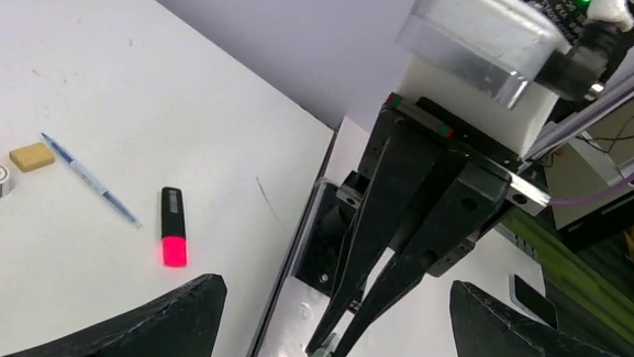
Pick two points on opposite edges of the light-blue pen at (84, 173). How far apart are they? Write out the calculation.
True size ≈ 14.8 cm
Edge pixels: (41, 133), (141, 227)
Size in the image = sqrt((141 - 41)^2 + (227 - 133)^2) = 137 px
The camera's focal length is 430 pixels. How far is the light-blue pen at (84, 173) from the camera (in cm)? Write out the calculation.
Depth = focal length * true size / size in the image = 430 * 14.8 / 137 = 46.5 cm
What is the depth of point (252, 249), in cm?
57.1
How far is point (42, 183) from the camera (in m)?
0.451
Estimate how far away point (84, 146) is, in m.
0.498
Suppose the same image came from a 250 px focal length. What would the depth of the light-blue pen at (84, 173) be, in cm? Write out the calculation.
Depth = focal length * true size / size in the image = 250 * 14.8 / 137 = 27.0 cm
